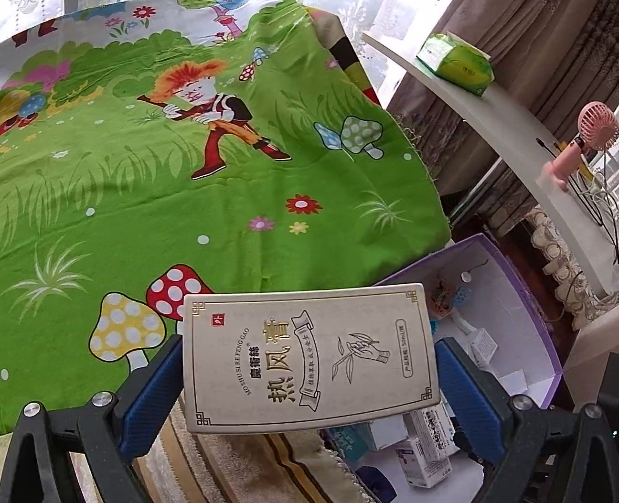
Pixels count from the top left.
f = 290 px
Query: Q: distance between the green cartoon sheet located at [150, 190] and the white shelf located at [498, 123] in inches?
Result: 21.7 inches
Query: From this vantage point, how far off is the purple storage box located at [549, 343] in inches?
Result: 11.3 inches
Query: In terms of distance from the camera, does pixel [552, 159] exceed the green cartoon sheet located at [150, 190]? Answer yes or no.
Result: yes
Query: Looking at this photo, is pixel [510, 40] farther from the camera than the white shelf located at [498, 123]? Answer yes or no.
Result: yes
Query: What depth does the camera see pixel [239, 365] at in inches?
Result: 3.7 inches
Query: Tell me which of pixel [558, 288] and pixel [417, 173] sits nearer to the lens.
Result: pixel [417, 173]
